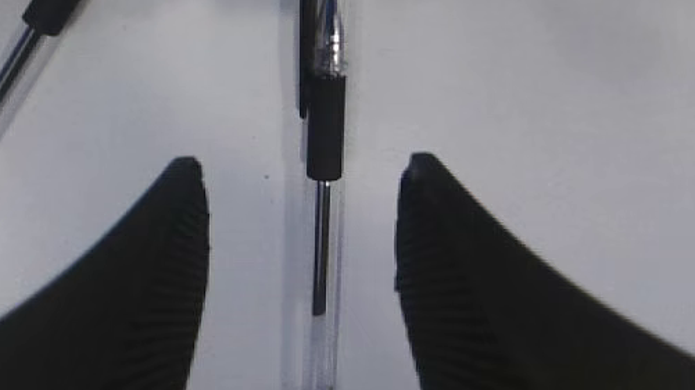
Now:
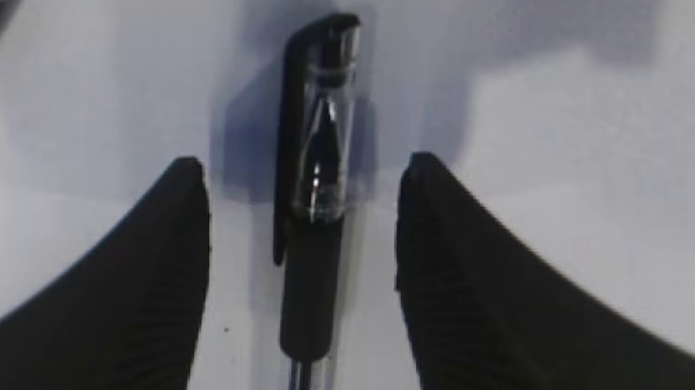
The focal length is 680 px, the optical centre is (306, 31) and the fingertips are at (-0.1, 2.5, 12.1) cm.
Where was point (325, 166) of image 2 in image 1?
[334, 37]
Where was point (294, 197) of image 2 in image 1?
[313, 62]
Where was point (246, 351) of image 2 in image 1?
[281, 193]
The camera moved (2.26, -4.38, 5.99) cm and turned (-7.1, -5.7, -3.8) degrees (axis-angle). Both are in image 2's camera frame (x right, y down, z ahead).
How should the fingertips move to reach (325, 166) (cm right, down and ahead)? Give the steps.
Match in image 1: (334, 37)
Lens distortion: small
Corrected for the turn = (334, 37) rotated by (7.1, 5.7, 3.8) degrees = (405, -44)
Shift in y = -44 - 166 = -210 px
Pixels from centre = -44 - 31 = -75 px
Depth = (focal length * move down - pixels from centre * move ahead) / shift = (680 * (-4.38) - (-75) * 5.99) / (-210) = (-2978.4 - (-449.25)) / (-210) = -2529.15 / (-210) = 12.0 cm
Right of the camera = (x - centre x) * depth / focal length = (325 - 306) * 12.0 / 680 = 0.3 cm
Down from the camera = (y - centre y) * depth / focal length = (166 - 31) * 12.0 / 680 = 2.4 cm
From the fingertips = (right, down, depth) - fingertips = (0.3, 2.4, 12.0) - (-0.1, 2.5, 12.1) = (0.4, -0.1, -0.1) cm
Between the fingers? yes
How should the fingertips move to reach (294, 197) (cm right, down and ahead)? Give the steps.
Match in image 1: (313, 62)
Lens distortion: small
Corrected for the turn = (313, 62) rotated by (7.1, 5.7, 3.8) degrees = (382, -20)
Shift in y = -20 - 197 = -217 px
Pixels from centre = -20 - 31 = -51 px
Depth = (focal length * move down - pixels from centre * move ahead) / shift = (680 * (-4.38) - (-51) * 5.99) / (-217) = (-2978.4 - (-305.49)) / (-217) = -2672.91 / (-217) = 12.3 cm
Right of the camera = (x - centre x) * depth / focal length = (294 - 306) * 12.3 / 680 = -0.2 cm
Down from the camera = (y - centre y) * depth / focal length = (197 - 31) * 12.3 / 680 = 3.0 cm
From the fingertips = (right, down, depth) - fingertips = (-0.2, 3.0, 12.3) - (-0.1, 2.5, 12.1) = (-0.1, 0.5, 0.2) cm
Between the fingers? yes
